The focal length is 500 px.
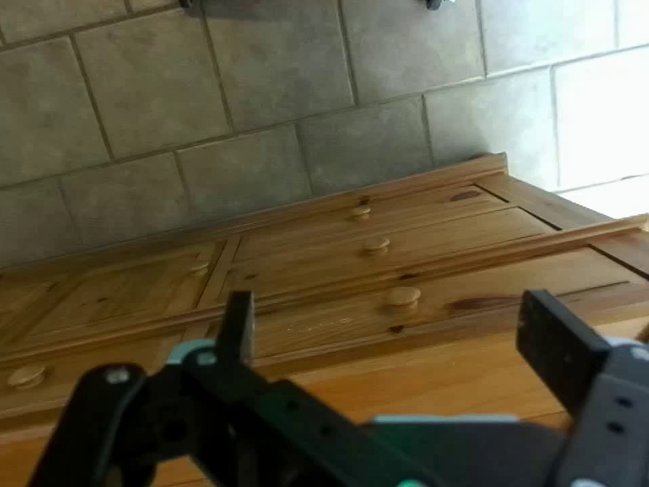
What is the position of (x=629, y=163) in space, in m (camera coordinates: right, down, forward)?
(0.716, -0.189, 1.212)

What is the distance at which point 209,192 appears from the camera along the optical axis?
1.21m

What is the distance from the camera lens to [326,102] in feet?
3.77

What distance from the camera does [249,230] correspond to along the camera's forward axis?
1.09 m

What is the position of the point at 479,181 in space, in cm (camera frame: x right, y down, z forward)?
(32.3, -12.9, 105.8)

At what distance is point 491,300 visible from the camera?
1.812 ft

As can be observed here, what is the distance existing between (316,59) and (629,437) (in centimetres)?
113.1

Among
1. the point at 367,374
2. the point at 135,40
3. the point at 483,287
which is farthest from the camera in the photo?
the point at 135,40

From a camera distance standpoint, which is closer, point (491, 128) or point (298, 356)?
point (298, 356)

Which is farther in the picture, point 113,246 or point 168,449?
point 113,246

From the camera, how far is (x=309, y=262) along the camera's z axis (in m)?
0.81

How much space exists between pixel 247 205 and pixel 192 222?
148 millimetres

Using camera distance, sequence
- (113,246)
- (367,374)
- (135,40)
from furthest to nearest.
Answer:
1. (113,246)
2. (135,40)
3. (367,374)

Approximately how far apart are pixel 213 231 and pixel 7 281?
1.691ft

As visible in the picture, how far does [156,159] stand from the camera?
1183 millimetres

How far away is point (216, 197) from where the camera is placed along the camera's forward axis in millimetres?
1212

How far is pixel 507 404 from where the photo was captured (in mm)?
450

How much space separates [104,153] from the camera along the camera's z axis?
1.18 meters

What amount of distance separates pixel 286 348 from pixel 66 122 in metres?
0.91

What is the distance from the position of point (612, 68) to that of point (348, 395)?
1075 millimetres

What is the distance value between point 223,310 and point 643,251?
0.52 m

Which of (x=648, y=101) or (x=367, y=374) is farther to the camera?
(x=648, y=101)

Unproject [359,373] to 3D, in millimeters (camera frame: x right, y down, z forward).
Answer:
(30, 114, 435)
